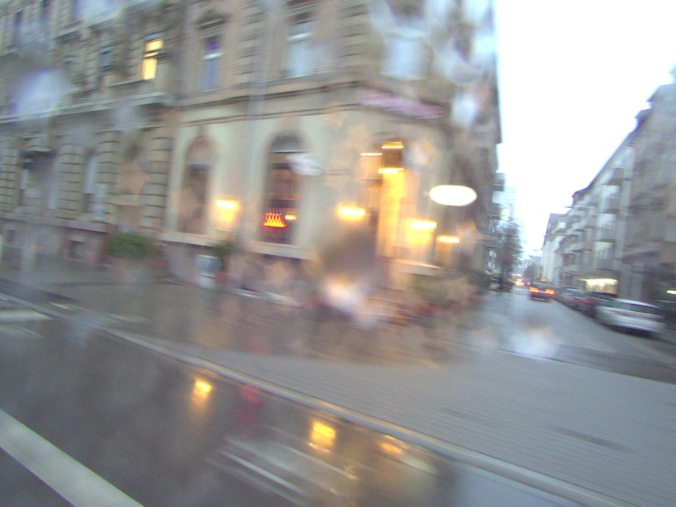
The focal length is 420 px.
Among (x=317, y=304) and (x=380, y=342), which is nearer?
(x=380, y=342)

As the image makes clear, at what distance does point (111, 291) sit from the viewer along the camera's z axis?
10900 mm

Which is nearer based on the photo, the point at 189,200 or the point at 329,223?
the point at 329,223

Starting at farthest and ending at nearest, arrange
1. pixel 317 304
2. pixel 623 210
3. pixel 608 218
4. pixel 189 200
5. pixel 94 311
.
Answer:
pixel 608 218
pixel 623 210
pixel 189 200
pixel 317 304
pixel 94 311

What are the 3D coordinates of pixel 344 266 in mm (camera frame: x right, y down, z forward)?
(180, 344, 11040)

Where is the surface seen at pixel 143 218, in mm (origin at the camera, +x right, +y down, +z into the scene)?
(-8853, -1545, 19210)

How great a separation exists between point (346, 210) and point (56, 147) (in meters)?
17.2

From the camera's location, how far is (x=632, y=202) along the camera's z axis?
3439 centimetres

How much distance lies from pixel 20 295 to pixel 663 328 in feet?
90.3

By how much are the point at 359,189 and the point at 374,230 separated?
290 cm

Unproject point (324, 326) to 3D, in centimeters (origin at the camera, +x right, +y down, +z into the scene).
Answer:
(-31, 164, 964)

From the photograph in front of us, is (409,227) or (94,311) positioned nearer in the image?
(94,311)

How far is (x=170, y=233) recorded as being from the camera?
15.7 m

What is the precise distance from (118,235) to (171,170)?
2.98 meters

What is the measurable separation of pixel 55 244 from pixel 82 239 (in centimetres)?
199

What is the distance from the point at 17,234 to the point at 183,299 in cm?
1750

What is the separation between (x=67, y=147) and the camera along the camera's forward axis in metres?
19.9

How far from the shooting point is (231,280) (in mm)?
13148

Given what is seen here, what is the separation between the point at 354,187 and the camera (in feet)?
38.2

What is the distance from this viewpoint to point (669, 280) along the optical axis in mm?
24827

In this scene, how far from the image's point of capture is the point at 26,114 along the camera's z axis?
21.3 meters

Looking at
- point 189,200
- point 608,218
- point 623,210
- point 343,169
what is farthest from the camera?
point 608,218

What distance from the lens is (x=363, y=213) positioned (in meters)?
13.7
